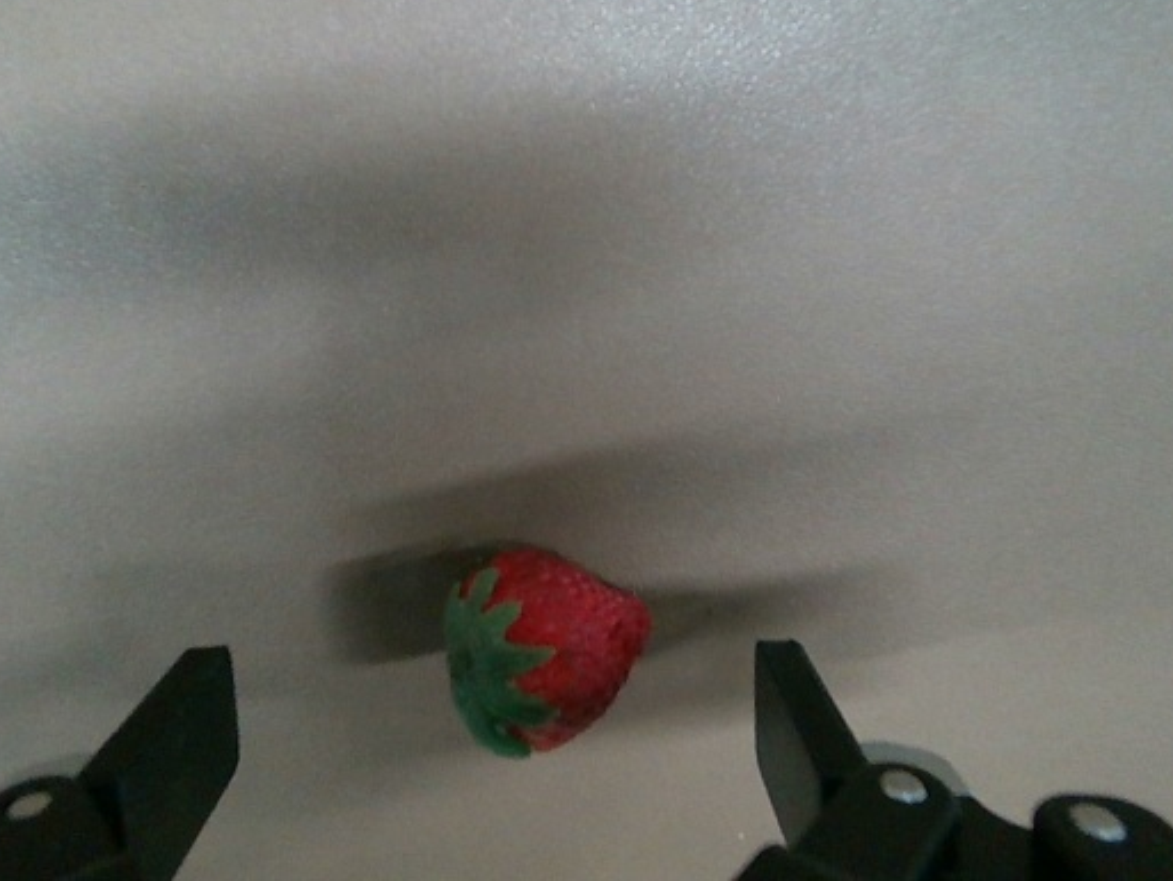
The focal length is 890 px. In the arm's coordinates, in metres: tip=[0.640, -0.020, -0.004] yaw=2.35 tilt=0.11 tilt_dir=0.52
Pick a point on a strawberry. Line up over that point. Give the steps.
Strawberry: pixel (545, 641)
Spot straight below the gripper: (496, 657)
Offset right in the picture ≈ 0.011 m
Offset up in the picture ≈ 0.016 m
Picture right, in the arm's axes = (cos(yaw), sin(yaw)) = (cos(2.35), sin(2.35)) = (-0.703, 0.711)
Picture up, in the arm's axes = (-sin(yaw), cos(yaw)) = (-0.711, -0.703)
Move = offset right × picture right + offset up × picture up = 0.011 × (-0.703, 0.711) + 0.016 × (-0.711, -0.703) = (-0.019, -0.003) m
Target = tip + move = (0.640, -0.020) + (-0.019, -0.003) = (0.621, -0.023) m
Distance to move = √((-0.019)² + (-0.003)²) = 0.019 m
Lined up to begin with (within 0.02 m)? 0.019 < 0.02, so yes
